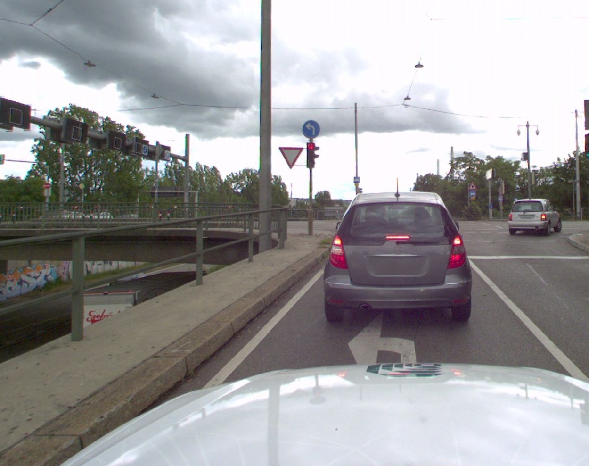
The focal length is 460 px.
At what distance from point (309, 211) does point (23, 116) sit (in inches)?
792

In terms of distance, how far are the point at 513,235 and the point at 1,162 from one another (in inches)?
2030

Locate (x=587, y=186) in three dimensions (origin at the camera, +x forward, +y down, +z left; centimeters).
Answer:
(4258, -458, -3086)

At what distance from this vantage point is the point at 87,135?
31.4 meters

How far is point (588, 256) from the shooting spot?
993cm

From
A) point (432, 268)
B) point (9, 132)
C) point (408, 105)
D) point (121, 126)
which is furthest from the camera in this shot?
point (121, 126)

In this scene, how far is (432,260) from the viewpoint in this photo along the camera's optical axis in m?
5.00

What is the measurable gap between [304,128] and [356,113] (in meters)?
32.0

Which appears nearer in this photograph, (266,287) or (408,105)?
(266,287)

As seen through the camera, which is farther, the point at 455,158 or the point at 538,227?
the point at 455,158

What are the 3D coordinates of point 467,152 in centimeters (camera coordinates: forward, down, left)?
(6991, -1288, -2843)

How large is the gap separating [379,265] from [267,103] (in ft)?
26.0

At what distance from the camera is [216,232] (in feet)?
57.8

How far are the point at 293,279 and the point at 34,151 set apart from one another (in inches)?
3223

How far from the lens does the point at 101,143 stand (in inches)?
1309

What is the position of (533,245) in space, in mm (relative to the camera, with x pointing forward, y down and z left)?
(12678, 425, -7232)

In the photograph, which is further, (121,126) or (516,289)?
(121,126)

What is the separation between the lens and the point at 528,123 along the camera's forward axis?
26.2 metres

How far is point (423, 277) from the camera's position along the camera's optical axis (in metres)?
5.03

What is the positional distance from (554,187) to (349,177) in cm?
2386

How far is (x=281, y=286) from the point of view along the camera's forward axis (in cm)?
722

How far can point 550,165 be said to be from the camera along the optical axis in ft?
171

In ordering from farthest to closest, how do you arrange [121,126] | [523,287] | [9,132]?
[121,126] > [9,132] > [523,287]
